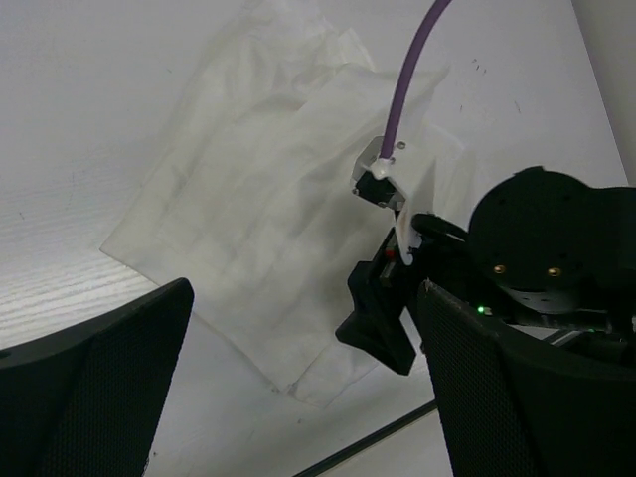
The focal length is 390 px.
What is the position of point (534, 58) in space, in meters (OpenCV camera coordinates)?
(0.351, -0.299, 0.628)

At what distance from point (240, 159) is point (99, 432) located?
0.331 metres

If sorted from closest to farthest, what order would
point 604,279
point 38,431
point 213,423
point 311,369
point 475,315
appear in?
point 38,431, point 475,315, point 604,279, point 213,423, point 311,369

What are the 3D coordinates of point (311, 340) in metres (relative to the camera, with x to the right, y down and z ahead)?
(-0.007, 0.100, 0.398)

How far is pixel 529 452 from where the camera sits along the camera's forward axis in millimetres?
73

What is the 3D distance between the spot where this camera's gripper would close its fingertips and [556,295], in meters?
0.113

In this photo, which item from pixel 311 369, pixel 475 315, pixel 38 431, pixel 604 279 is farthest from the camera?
pixel 311 369

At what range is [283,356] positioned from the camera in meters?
0.384

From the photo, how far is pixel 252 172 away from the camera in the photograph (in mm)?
398

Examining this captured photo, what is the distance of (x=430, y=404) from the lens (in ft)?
1.455

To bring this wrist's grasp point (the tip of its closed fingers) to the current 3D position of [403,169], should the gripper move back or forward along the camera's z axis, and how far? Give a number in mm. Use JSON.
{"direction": "forward", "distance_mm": 92}

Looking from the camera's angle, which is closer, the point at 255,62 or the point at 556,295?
the point at 556,295

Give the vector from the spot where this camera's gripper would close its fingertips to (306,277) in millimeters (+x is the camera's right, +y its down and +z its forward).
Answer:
(-6, 20, 256)

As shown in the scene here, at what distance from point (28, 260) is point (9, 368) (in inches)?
11.96

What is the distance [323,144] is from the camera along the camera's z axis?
15.91 inches

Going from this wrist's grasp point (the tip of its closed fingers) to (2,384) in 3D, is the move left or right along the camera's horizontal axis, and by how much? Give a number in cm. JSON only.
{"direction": "left", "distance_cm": 4.5}

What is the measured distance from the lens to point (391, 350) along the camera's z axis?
0.287 m

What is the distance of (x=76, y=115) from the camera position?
13.37 inches

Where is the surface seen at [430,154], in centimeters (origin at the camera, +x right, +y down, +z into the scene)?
(7.4, -5.8, 25.6)

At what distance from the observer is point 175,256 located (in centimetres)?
35.6

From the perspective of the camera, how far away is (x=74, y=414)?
0.264 ft

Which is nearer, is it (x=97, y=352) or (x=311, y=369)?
(x=97, y=352)

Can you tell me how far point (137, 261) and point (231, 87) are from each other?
198 mm

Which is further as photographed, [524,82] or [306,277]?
[524,82]

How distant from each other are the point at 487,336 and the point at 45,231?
1.145 feet

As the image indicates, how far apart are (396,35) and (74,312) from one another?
487 mm

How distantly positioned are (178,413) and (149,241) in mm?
153
